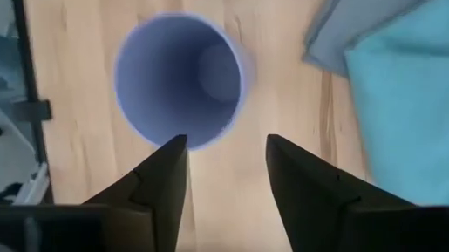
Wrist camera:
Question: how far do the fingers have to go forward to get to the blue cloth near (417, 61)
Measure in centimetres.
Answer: About 10.9 cm.

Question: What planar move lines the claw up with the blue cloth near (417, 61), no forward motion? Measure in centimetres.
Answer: Right 14.7 cm, then up 0.7 cm.

